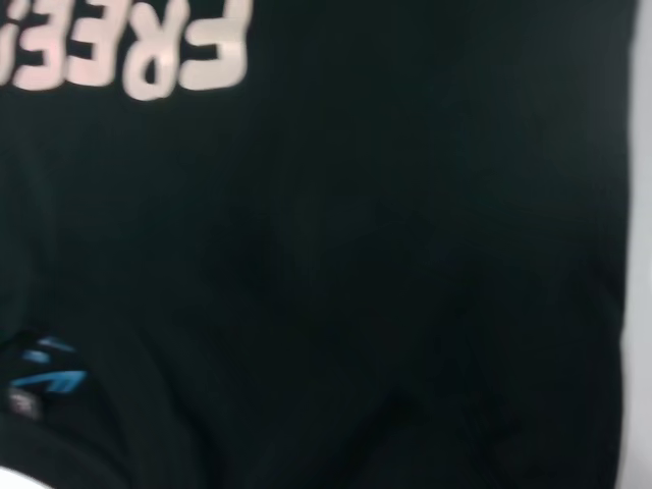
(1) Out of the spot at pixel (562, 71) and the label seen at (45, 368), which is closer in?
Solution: The spot at pixel (562, 71)
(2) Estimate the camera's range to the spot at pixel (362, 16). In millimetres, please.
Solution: 246 millimetres
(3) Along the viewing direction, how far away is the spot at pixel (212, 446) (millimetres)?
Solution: 243 millimetres
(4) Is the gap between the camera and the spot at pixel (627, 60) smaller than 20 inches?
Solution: Yes
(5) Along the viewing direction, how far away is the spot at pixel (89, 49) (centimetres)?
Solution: 31.8 centimetres
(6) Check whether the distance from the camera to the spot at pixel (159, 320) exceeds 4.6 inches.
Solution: Yes
